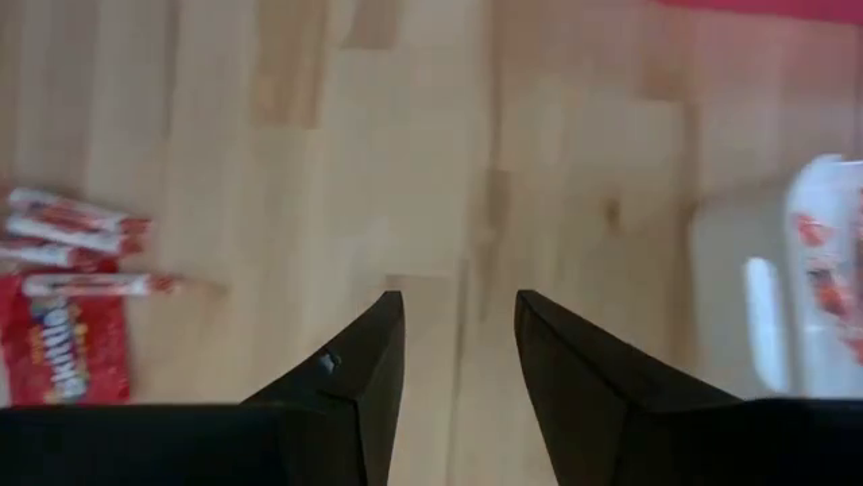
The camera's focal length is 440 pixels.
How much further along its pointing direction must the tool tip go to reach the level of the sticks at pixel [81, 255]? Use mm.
129 millimetres.
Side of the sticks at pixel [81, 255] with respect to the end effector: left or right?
Left.
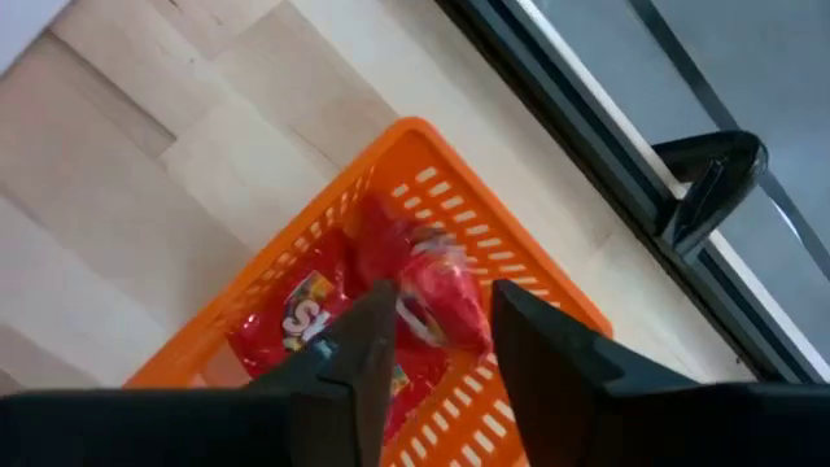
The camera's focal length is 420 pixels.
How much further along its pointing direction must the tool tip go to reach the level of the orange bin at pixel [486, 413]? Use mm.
35 millimetres.
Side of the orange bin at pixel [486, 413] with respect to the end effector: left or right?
Right.
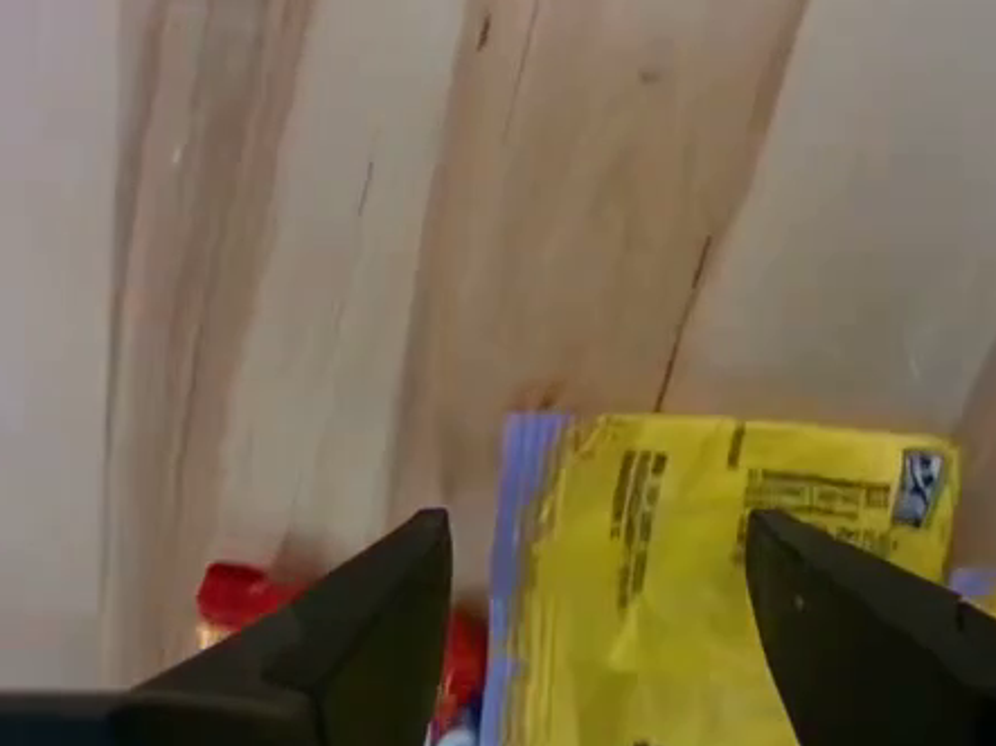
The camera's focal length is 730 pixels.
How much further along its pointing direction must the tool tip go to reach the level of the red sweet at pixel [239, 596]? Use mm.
6 millimetres.
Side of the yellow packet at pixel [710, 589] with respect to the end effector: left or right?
Right.
